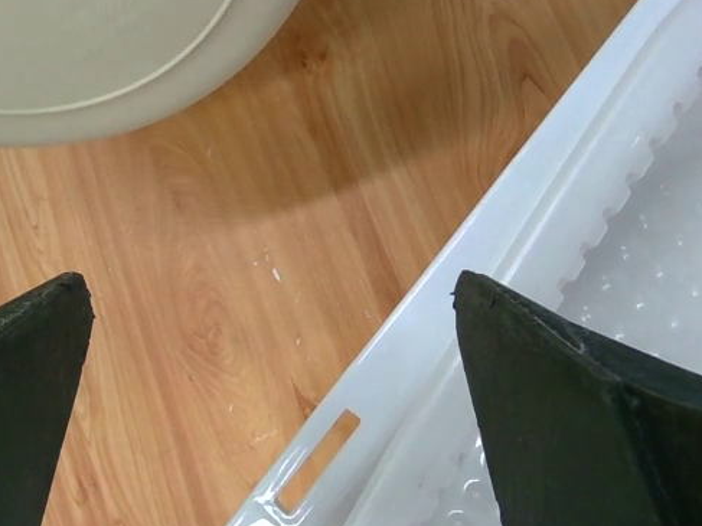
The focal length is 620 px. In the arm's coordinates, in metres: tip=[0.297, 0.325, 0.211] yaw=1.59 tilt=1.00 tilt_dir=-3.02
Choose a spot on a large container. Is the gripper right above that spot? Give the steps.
Large container: pixel (681, 218)
Spot straight below the gripper: (323, 291)
Error right in the image: about 0.178 m
Error up in the image: about 0.035 m
Image right, in the arm's axes = (cos(yaw), sin(yaw)) = (cos(1.59), sin(1.59)) = (-0.019, 1.000)
Image up, in the arm's axes = (-sin(yaw), cos(yaw)) = (-1.000, -0.019)
Move = error right * image right + error up * image up = 0.178 * (-0.019, 1.000) + 0.035 * (-1.000, -0.019) = (-0.038, 0.177) m
Target = tip + move = (0.297, 0.325) + (-0.038, 0.177) = (0.259, 0.502) m
Distance to move = sqrt((-0.038)^2 + 0.177^2) = 0.181 m
Lined up (within 0.02 m)? 0.181 >= 0.02, so no
